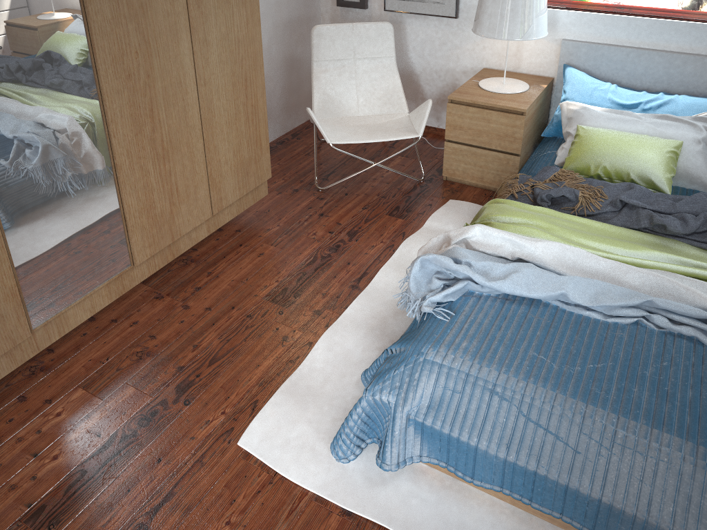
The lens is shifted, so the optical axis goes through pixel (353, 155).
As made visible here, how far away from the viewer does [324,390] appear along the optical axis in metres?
2.04

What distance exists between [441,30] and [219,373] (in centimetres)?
252

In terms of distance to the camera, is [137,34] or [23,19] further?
[137,34]

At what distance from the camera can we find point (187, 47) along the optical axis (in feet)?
7.68

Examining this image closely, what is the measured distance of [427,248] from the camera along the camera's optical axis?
7.68ft

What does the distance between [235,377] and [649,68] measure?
8.64 ft

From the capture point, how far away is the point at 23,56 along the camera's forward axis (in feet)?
5.86

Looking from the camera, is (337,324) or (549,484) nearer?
(549,484)

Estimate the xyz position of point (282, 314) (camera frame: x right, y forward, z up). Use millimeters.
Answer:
(-288, 2426, -639)

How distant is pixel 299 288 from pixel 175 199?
25.2 inches

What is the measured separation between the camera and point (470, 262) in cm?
206

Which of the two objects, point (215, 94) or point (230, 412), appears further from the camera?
point (215, 94)

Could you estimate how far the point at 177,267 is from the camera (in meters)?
2.72

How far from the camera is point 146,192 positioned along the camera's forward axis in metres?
2.31

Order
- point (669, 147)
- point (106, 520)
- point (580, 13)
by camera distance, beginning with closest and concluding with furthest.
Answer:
point (106, 520) < point (669, 147) < point (580, 13)

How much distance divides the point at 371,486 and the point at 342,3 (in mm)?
3049

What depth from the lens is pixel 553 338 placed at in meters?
1.86

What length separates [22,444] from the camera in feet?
6.15

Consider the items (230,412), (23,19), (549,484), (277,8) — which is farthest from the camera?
(277,8)

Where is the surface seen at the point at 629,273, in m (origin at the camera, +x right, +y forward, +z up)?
(0.94, 2.05, -0.40)

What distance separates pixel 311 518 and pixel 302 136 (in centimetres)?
268

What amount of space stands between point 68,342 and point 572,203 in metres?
2.07

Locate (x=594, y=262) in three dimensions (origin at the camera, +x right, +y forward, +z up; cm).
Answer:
(84, 211, -37)
